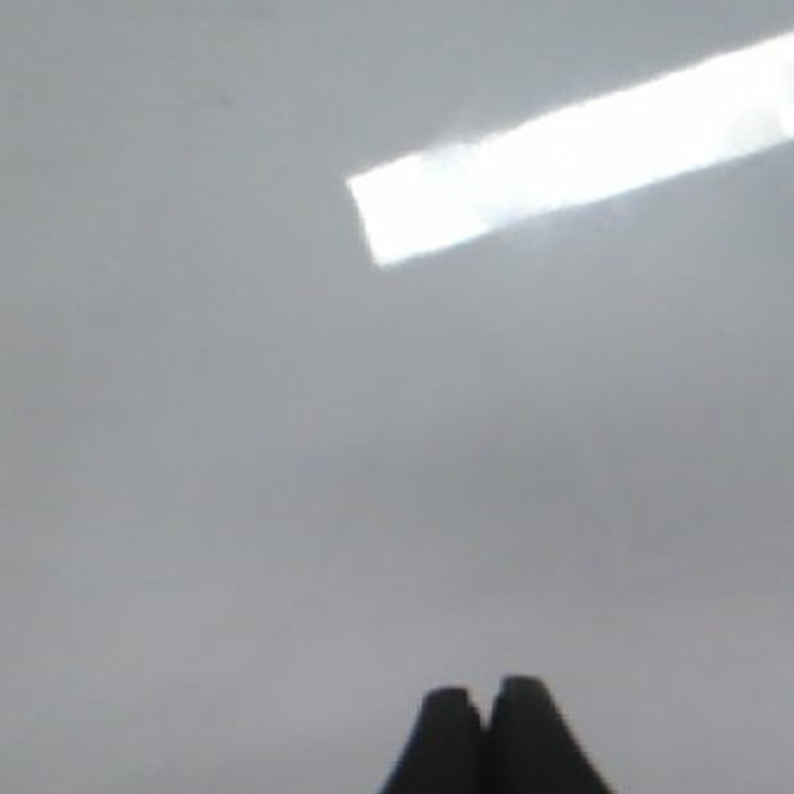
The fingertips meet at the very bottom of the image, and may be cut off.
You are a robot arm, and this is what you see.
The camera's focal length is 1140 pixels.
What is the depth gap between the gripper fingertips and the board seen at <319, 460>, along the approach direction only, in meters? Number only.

0.124

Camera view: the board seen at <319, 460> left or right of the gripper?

left

